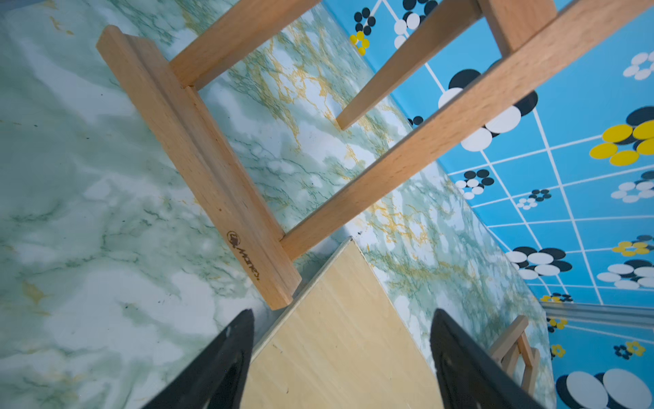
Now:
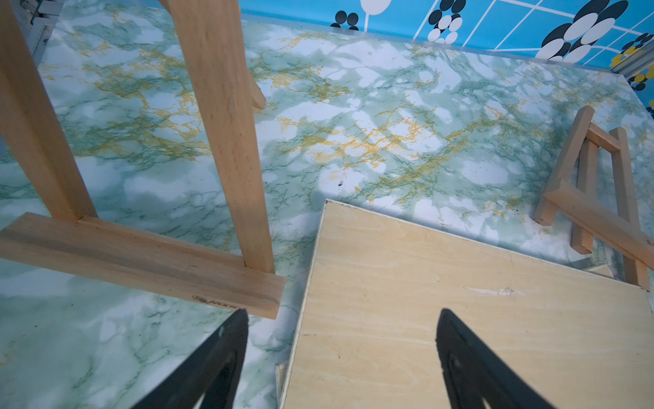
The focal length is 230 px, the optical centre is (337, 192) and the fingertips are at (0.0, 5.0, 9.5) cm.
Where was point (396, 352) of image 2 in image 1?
out of view
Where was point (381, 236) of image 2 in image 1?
[372, 302]
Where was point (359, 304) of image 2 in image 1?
[328, 351]
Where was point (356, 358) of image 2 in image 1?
[299, 405]
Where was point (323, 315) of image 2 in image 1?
[297, 337]
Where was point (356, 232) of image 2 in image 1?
[357, 283]
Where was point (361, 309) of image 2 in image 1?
[326, 358]
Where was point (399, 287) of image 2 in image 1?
[363, 361]
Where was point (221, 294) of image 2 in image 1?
[253, 250]
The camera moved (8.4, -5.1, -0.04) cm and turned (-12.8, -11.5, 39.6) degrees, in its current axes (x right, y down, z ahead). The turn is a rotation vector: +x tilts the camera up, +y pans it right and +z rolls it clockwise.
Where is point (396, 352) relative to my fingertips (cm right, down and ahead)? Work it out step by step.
Same point in image 1: out of view, so can't triangulate
Depth by eye ≈ 22.4 cm
Right of the camera ≈ 5.7 cm
Down from the camera ≈ 14.6 cm
From the fingertips = (right, down, depth) - fingertips = (5.7, 14.6, 22.4) - (0.0, 5.0, 9.5) = (5.7, 9.6, 12.9) cm
Would closing now pinch that exact spot? no
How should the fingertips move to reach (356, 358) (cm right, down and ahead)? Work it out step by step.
Same point in image 1: (299, 405)
Lens distortion: small, but non-square pixels can throw off triangulation
Depth by eye ≈ 21.7 cm
Right of the camera ≈ 1.8 cm
Down from the camera ≈ 14.7 cm
From the fingertips = (right, down, depth) - fingertips = (1.8, 14.7, 21.7) - (0.0, 5.0, 9.5) = (1.8, 9.7, 12.2) cm
Would closing now pinch that exact spot? no
